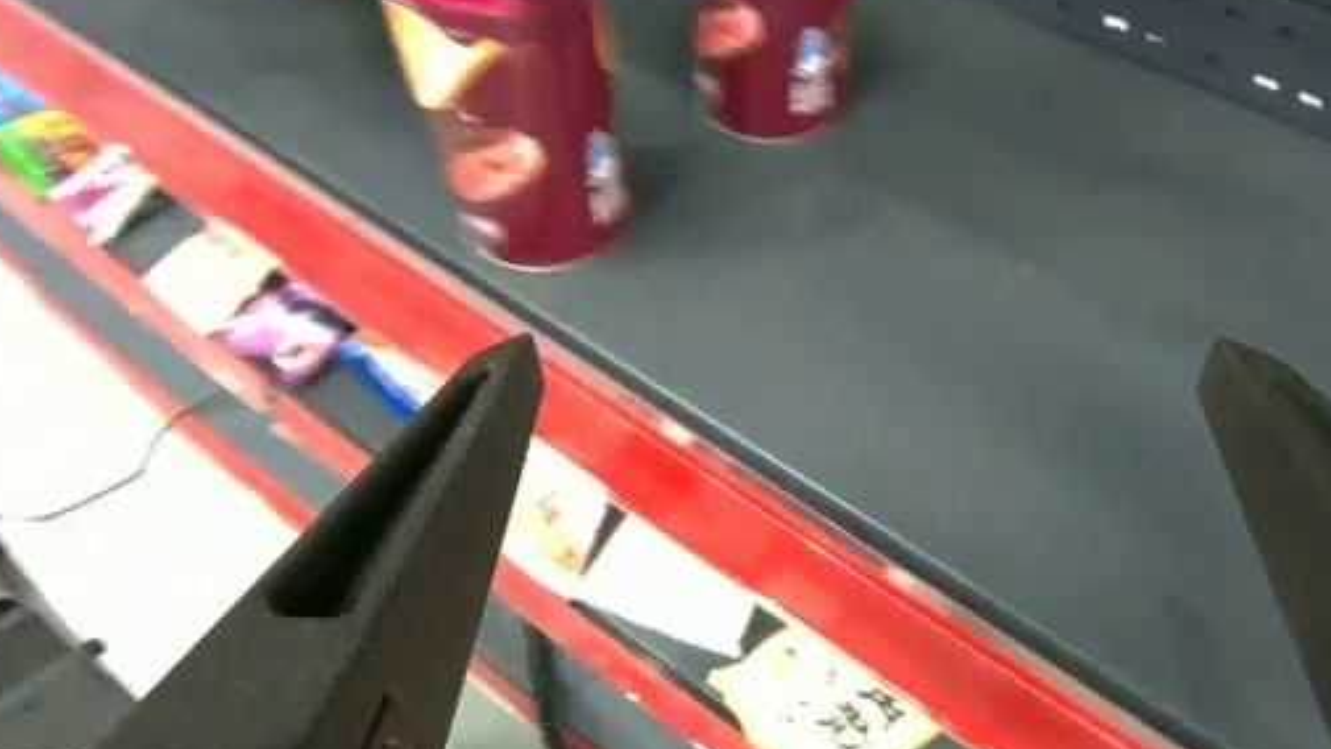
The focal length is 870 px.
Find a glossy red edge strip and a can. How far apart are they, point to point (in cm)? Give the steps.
Glossy red edge strip: pixel (1052, 739), depth ≈ 25.0 cm
Can: pixel (496, 14), depth ≈ 23.6 cm
Offset across the image ≈ 25.7 cm
Depth offset = 25.0 - 23.6 = 1.4 cm
Straight-line distance = √(offset across the image² + depth offset²) = √(25.7² + 1.4²) = 25.7 cm
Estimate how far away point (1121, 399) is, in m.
0.30
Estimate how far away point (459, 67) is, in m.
0.25
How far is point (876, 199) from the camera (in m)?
0.35
